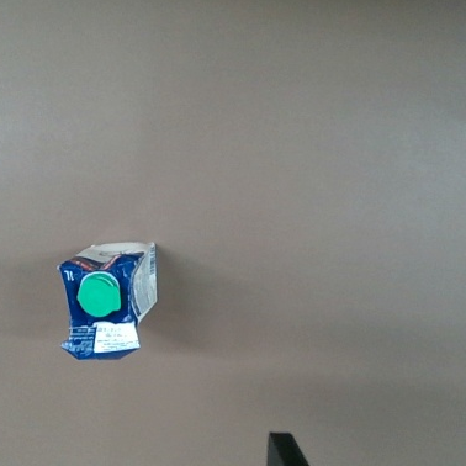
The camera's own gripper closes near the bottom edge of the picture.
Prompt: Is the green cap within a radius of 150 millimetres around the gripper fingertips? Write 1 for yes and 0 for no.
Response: 0

